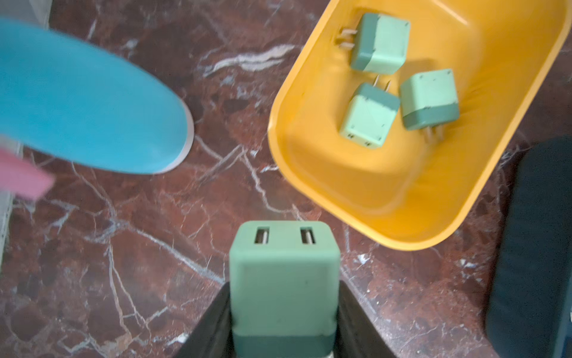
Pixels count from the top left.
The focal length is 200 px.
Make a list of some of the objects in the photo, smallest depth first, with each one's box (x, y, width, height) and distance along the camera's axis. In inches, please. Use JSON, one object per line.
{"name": "blue bottle", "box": [0, 17, 194, 157], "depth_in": 3.9}
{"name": "yellow plastic bin", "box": [268, 0, 304, 250], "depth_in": 8.0}

